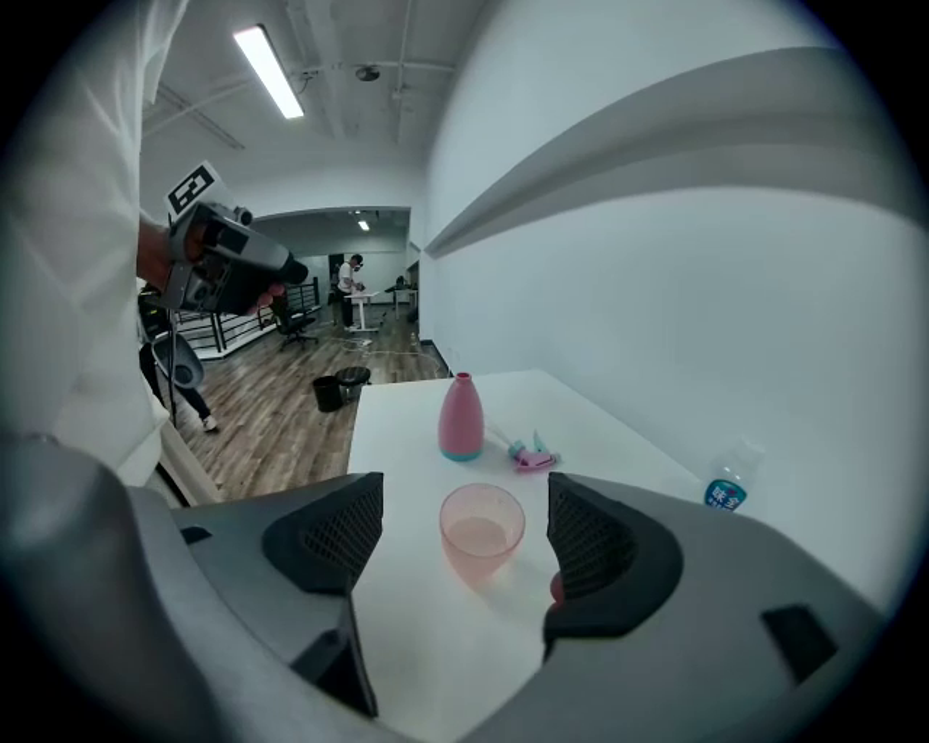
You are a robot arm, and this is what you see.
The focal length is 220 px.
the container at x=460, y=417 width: 6.9 centimetres
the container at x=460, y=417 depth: 34.3 centimetres
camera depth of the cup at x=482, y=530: 21.6 centimetres
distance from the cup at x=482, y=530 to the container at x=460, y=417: 16.7 centimetres
